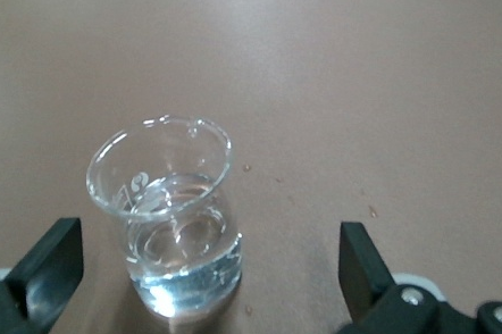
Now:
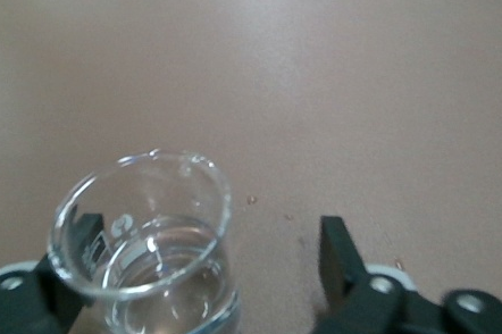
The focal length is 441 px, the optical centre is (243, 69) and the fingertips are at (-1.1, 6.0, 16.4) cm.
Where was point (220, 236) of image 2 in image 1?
[221, 179]
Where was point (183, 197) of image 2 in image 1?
[190, 156]
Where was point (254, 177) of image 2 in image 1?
[248, 149]
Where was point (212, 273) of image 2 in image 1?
[216, 220]
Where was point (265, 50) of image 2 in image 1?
[253, 44]
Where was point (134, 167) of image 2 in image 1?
[149, 130]
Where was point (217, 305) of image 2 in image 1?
[219, 245]
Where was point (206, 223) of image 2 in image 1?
[210, 176]
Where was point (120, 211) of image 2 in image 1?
[138, 170]
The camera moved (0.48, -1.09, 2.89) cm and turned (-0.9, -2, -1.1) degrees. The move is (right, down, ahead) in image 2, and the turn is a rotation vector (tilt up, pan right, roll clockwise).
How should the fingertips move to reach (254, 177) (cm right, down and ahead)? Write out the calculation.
In image 1: (248, 149)
Lens distortion: small
Without the rotation = (248, 149) rotated by (0.9, 2, 1.1) degrees = (262, 142)
Parallax in y = 142 - 177 = -35 px
Pixels from centre = 142 - 69 = 73 px
Depth = (focal length * move down - pixels from centre * move ahead) / parallax = (441 * (-1.09) - 73 * 2.89) / (-35) = (-480.69 - 210.97) / (-35) = -691.66 / (-35) = 19.8 cm
Right of the camera = (x - centre x) * depth / focal length = (254 - 243) * 19.8 / 441 = 0.5 cm
Down from the camera = (y - centre y) * depth / focal length = (177 - 69) * 19.8 / 441 = 4.8 cm
Offset = (right, down, depth) - fingertips = (0.5, 4.8, 19.8) - (-1.1, 6.0, 16.4) = (1.6, -1.2, 3.4) cm
Between the fingers? no
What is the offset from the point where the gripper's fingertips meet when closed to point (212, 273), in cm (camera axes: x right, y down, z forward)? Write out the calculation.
In image 1: (216, 220)
Lens distortion: small
Without the rotation = (216, 220) rotated by (0.9, 2, 1.1) degrees = (229, 212)
Parallax in y = 212 - 273 = -61 px
Pixels from centre = 212 - 69 = 143 px
Depth = (focal length * move down - pixels from centre * move ahead) / parallax = (441 * (-1.09) - 143 * 2.89) / (-61) = (-480.69 - 413.27) / (-61) = -893.96 / (-61) = 14.7 cm
Right of the camera = (x - centre x) * depth / focal length = (212 - 243) * 14.7 / 441 = -1.0 cm
Down from the camera = (y - centre y) * depth / focal length = (273 - 69) * 14.7 / 441 = 6.8 cm
Offset = (right, down, depth) - fingertips = (-1.0, 6.8, 14.7) - (-1.1, 6.0, 16.4) = (0.1, 0.8, -1.7) cm
Between the fingers? yes
